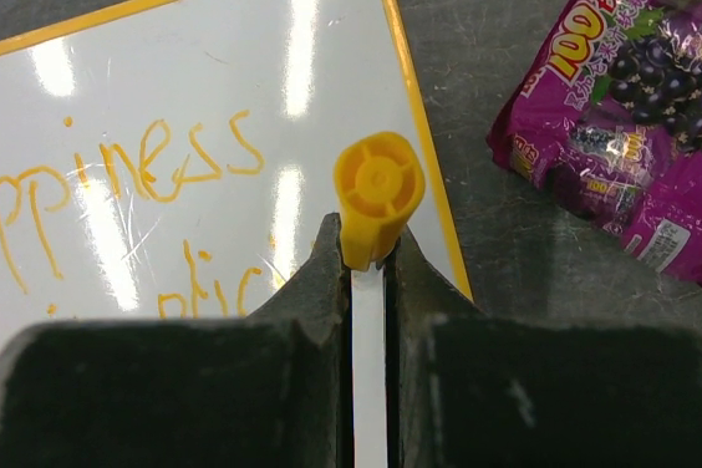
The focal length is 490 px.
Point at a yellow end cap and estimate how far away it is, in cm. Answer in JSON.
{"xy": [381, 182], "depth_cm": 7.0}
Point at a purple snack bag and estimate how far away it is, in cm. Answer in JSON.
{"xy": [641, 116], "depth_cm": 24.3}
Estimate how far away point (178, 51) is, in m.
0.209
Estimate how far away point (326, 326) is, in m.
0.072
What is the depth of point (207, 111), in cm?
21.2
